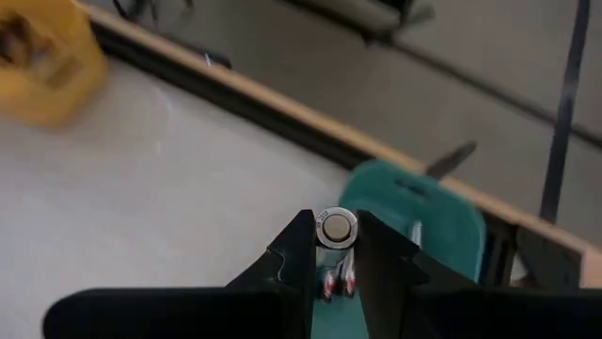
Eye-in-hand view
* **the spot at pixel (94, 59)-to-spot at pixel (414, 31) depth gap:** 1040 mm.
* **estimated depth of the teal bin at (419, 226):** 263 mm.
* **distance from camera to the spot at pixel (195, 145):** 283 mm.
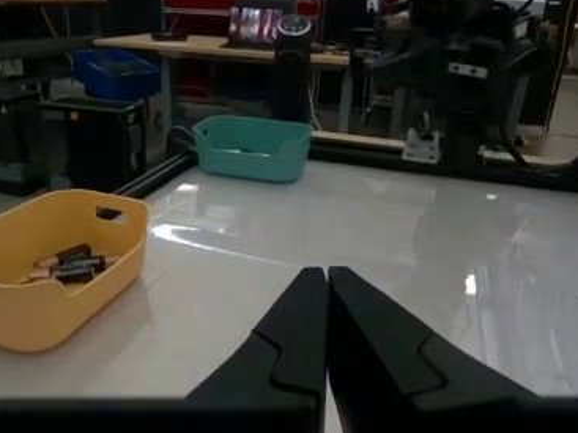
* **the spot at pixel (213, 318)-to-spot at pixel (60, 131) depth gap:** 2266 mm.
* **estimated depth of the yellow bin at (71, 266):** 421 mm.
* **distance from camera to the spot at pixel (559, 331):** 401 mm.
